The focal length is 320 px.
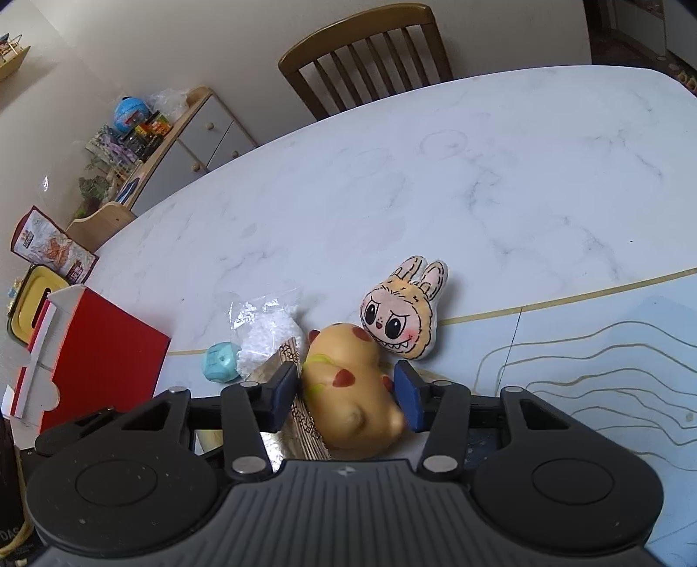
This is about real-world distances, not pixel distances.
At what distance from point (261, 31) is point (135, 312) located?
0.890 m

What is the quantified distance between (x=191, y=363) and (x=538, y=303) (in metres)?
0.277

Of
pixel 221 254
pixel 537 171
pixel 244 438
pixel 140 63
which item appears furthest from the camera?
pixel 140 63

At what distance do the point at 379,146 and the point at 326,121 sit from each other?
4.88 inches

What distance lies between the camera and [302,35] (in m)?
0.751

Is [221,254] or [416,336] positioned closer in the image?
[416,336]

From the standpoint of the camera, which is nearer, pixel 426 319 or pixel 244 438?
pixel 244 438

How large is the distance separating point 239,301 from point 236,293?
0.46 inches

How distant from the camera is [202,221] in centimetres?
39.3

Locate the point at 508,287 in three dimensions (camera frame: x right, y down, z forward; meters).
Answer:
(0.095, -0.002, 0.175)

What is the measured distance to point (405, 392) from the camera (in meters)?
0.111

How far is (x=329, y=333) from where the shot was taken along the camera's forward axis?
0.524 feet

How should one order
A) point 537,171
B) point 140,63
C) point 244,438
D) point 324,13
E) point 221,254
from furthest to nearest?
point 140,63 > point 324,13 > point 221,254 > point 537,171 > point 244,438

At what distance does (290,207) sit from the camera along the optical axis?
311mm

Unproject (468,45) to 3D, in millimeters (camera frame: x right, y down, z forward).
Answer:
(372, -747, 729)

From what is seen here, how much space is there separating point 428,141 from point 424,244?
0.119 metres

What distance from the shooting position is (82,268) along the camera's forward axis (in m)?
0.581

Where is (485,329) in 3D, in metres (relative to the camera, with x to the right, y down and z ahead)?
(0.078, 0.022, 0.170)

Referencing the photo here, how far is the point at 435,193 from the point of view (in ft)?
0.775

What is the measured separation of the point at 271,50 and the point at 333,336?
1.022 meters

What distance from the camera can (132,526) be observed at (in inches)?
1.30

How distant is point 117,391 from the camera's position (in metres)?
0.238

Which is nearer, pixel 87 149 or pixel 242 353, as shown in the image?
pixel 242 353
